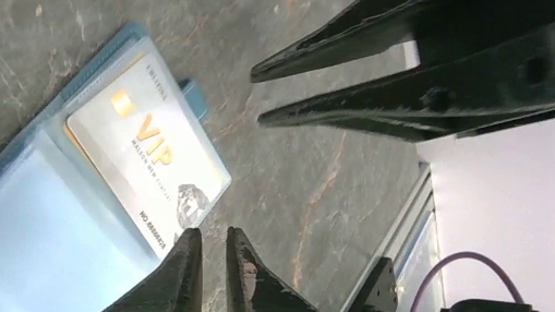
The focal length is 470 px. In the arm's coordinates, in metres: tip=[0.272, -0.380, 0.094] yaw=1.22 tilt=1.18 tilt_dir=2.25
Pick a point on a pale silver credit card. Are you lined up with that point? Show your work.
Pale silver credit card: pixel (135, 130)
Where the gripper would land if lowered vertically: (77, 229)
Gap right in the picture: about 0.027 m
Gap up in the picture: about 0.044 m
Picture right, in the arm's axes = (cos(yaw), sin(yaw)) = (cos(1.22), sin(1.22)) = (0.344, 0.939)
Picture up, in the arm's axes = (-sin(yaw), cos(yaw)) = (-0.939, 0.344)
Move = gap right * picture right + gap up * picture up = 0.027 * (0.344, 0.939) + 0.044 * (-0.939, 0.344) = (-0.032, 0.040) m
New position = tip + move = (0.272, -0.380) + (-0.032, 0.040) = (0.240, -0.340) m
Distance to move = sqrt((-0.032)^2 + 0.040^2) = 0.051 m
Lined up (within 0.02 m)? 0.051 >= 0.02, so no
